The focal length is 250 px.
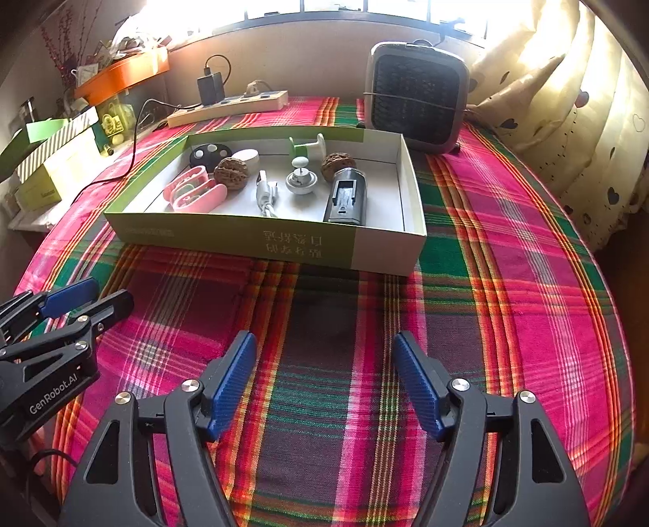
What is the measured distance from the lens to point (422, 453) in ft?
0.282

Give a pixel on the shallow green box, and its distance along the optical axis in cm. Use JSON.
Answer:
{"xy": [264, 239], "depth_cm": 13.9}

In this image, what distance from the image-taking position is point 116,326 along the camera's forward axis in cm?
12.4

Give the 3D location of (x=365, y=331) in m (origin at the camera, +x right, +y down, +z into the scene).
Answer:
(0.022, 0.031, 0.127)

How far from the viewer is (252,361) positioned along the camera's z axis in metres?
0.108

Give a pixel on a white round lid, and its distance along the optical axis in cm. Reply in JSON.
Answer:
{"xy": [248, 156], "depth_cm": 20.7}

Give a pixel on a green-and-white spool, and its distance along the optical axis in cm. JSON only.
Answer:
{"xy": [304, 148], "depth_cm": 20.1}

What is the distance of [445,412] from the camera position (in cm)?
6.3

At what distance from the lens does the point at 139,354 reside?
0.115 metres

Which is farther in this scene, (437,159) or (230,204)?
(437,159)

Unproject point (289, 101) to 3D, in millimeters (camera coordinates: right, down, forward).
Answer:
(-67, -341, 413)

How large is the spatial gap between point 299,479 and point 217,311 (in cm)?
10.0

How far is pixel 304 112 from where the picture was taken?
1.190ft

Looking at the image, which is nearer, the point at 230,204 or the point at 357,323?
the point at 357,323

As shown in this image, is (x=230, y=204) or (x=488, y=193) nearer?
(x=230, y=204)

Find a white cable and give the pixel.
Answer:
[266,199]

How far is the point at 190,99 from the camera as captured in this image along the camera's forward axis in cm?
48.1

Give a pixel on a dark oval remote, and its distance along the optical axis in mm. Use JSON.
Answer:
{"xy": [211, 154], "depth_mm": 216}

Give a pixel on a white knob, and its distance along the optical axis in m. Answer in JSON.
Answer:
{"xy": [300, 181], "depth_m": 0.184}

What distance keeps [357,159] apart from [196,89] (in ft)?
1.868

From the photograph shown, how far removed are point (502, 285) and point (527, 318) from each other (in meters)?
0.030

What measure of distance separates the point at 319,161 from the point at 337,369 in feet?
0.584

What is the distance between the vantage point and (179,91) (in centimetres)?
45.9
